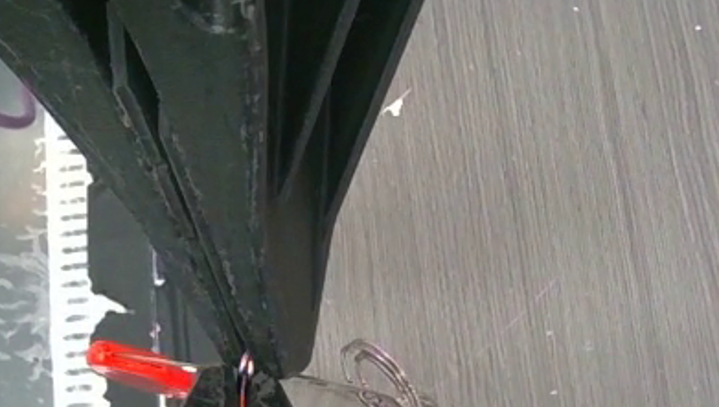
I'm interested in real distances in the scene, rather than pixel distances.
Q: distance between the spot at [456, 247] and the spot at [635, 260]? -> 10.3 cm
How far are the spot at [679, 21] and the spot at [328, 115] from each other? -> 44.3 cm
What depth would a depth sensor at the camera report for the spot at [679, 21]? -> 52.6 cm
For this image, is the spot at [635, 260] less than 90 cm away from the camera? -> yes
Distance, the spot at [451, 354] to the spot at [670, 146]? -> 18.1 cm
